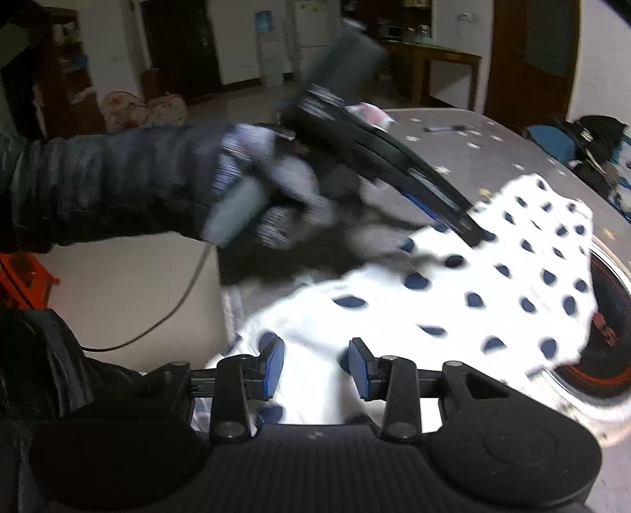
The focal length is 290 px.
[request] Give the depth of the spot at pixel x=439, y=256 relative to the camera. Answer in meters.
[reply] It's 0.263 meters away.
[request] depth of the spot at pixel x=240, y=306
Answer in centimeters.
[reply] Maybe 26.0 centimeters.
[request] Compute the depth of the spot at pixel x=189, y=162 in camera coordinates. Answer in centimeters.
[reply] Approximately 19.8 centimeters.
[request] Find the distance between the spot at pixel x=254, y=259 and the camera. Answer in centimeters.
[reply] I'd estimate 30.0 centimeters.
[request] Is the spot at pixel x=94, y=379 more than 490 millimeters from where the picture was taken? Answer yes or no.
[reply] no
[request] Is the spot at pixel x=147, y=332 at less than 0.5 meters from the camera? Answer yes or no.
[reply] no
